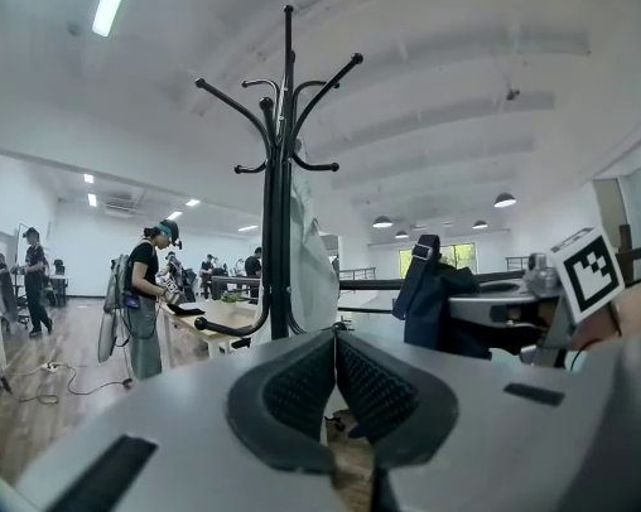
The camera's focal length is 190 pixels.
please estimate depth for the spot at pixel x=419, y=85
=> 1950 millimeters
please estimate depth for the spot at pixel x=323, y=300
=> 467 millimeters
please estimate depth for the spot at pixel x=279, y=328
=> 331 millimeters
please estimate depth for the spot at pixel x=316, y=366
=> 90 millimeters
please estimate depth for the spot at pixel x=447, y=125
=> 2639 millimeters
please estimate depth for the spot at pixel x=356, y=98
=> 2356 millimeters
